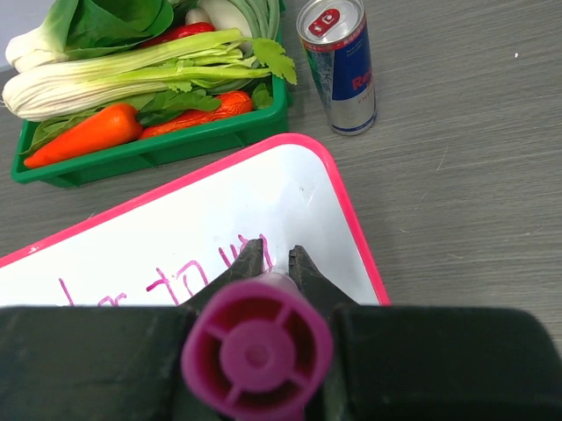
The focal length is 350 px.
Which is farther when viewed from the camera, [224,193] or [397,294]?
[397,294]

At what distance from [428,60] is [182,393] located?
0.410 metres

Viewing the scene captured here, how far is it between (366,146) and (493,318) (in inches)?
13.41

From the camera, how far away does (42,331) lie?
32 mm

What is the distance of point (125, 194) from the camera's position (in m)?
0.443

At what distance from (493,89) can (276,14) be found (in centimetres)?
22.8

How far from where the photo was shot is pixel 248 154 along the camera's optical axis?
0.613ft

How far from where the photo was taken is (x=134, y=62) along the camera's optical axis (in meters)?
0.379

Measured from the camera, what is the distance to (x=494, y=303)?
278 mm

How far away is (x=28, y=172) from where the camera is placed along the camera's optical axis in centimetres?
42.2

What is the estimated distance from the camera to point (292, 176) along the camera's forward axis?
17.9 cm

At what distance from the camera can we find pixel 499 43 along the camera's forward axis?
1.142 ft

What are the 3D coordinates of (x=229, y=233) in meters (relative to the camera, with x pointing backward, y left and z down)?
(-0.190, 0.029, 0.013)

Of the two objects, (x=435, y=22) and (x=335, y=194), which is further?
(x=435, y=22)

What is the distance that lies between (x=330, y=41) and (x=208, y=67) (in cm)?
16.7

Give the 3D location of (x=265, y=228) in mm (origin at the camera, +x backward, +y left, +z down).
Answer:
(-187, 9, 10)

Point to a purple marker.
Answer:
(255,350)

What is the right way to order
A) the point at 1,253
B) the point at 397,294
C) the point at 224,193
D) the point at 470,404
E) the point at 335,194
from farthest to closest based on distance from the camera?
the point at 1,253 > the point at 397,294 > the point at 224,193 > the point at 335,194 > the point at 470,404
